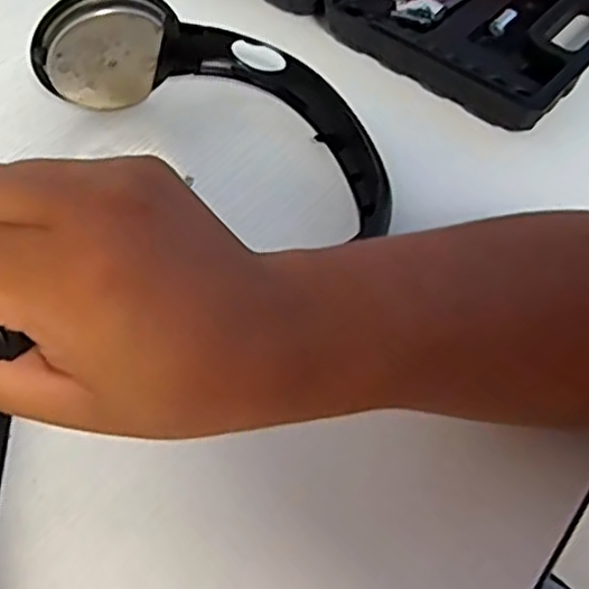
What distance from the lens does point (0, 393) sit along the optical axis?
19.0 centimetres

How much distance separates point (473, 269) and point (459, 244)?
11 mm

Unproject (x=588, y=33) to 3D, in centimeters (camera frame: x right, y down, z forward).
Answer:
(21.8, -19.7, 56.2)

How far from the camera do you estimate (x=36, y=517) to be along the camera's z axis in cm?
32.8

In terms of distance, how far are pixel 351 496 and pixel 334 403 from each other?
0.132 metres

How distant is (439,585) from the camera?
34.9 centimetres

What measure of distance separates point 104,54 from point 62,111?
6.2 cm

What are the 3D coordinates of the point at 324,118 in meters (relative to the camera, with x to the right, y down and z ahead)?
(0.019, -0.113, 0.469)

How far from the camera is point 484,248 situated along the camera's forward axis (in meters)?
0.292

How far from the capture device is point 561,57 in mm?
480

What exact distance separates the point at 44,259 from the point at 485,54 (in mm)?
404

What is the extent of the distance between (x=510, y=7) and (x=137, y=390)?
0.446 metres

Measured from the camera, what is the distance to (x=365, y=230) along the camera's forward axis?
421 mm

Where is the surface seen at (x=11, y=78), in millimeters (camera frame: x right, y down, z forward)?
(-193, -147, 480)

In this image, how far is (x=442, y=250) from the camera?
28.0 centimetres

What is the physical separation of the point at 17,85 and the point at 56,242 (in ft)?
1.166

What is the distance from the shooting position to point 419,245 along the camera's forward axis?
27.7cm

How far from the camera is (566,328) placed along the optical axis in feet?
0.936
